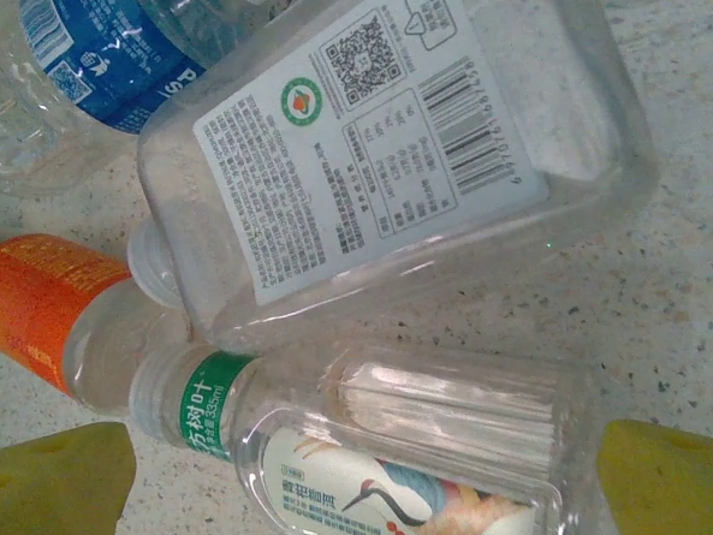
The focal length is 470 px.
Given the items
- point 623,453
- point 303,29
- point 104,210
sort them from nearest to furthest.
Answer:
point 623,453
point 303,29
point 104,210

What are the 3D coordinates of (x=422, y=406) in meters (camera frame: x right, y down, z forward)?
(0.018, 0.038, 0.128)

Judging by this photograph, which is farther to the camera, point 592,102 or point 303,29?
point 303,29

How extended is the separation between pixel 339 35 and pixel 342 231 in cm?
5.0

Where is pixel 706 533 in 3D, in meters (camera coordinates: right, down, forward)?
(0.050, 0.038, 0.066)

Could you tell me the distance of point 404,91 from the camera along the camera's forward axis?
0.376 ft

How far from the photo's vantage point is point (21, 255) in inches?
7.82

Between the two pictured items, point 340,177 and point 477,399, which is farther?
point 477,399

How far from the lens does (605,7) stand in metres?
0.138

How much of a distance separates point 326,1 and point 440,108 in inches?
1.66

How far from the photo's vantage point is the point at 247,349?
156 millimetres

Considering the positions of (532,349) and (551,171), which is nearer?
(551,171)

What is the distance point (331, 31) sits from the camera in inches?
4.70

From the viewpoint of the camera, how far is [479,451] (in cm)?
11.5

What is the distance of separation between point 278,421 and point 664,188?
0.133 metres

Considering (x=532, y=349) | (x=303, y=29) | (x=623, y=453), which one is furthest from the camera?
(x=532, y=349)

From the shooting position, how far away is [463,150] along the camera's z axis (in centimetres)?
11.1

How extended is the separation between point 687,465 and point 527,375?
93 mm

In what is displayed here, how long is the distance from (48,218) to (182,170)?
0.162 metres

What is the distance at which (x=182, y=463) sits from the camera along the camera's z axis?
24.0 cm

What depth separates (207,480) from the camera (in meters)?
0.234

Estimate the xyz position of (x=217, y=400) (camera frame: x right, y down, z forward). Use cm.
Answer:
(-4.8, 4.6, 16.1)

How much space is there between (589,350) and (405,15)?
0.381ft
